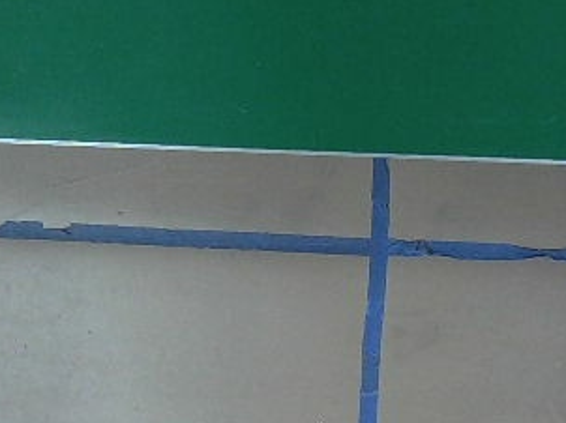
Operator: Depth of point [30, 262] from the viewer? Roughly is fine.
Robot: 49 cm
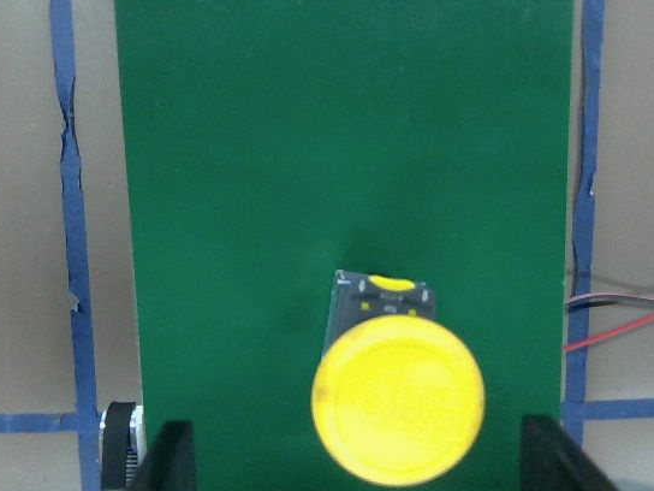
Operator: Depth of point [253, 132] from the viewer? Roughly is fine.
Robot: 18 cm
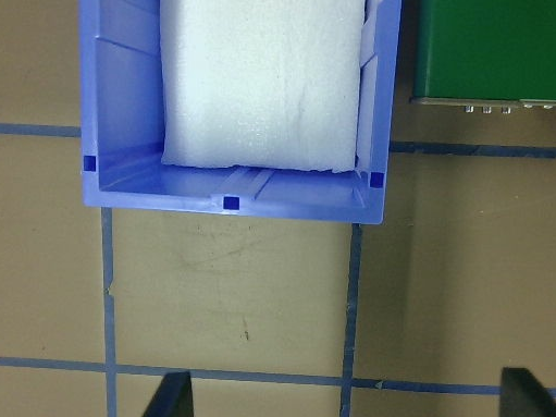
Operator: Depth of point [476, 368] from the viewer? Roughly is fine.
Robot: 49 cm
